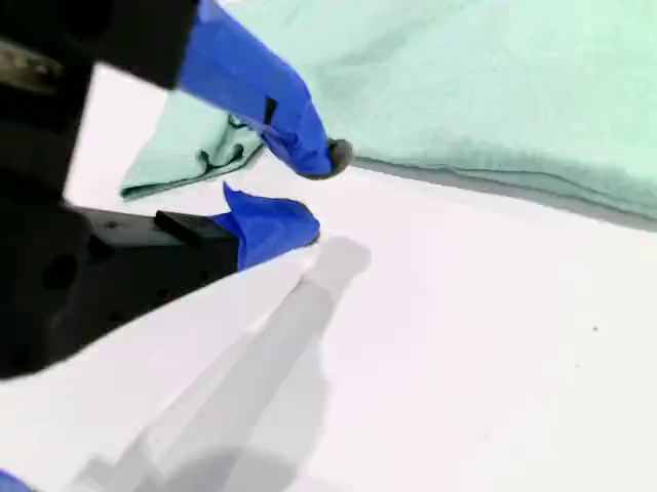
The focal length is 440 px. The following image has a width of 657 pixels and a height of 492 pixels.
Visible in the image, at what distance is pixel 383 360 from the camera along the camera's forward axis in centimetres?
12.4

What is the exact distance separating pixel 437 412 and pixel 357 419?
2.1 cm

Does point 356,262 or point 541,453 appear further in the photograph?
point 356,262

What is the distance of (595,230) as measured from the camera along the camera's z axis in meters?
0.126

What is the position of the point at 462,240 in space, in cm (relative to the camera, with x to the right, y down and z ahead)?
(3.6, 0.1, 14.1)

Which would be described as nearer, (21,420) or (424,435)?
(424,435)

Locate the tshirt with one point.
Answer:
(493, 83)

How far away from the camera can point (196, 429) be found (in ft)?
0.435

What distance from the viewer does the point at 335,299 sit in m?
0.144

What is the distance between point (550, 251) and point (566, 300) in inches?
0.68

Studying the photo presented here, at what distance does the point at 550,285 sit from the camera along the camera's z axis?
4.77 inches

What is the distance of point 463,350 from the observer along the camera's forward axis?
0.118 m

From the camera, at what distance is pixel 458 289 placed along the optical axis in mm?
130

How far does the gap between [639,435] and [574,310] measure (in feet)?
0.106

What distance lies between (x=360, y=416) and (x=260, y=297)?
0.196 ft

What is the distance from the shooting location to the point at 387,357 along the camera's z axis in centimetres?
12.5

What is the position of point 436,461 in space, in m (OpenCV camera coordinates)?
(0.020, 0.057, 0.104)
